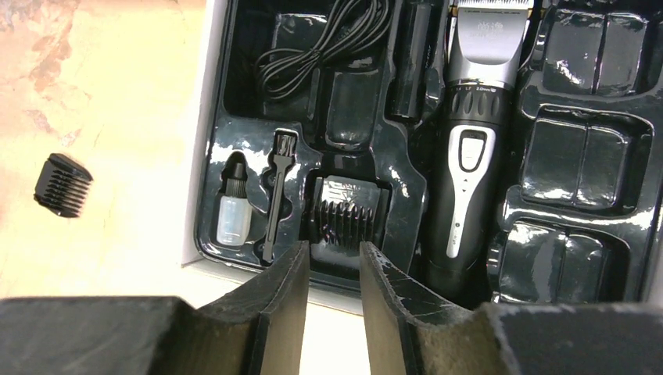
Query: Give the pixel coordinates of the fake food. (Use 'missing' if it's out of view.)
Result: missing
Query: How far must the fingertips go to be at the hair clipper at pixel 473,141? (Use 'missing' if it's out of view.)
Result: Something like 3.9 inches.
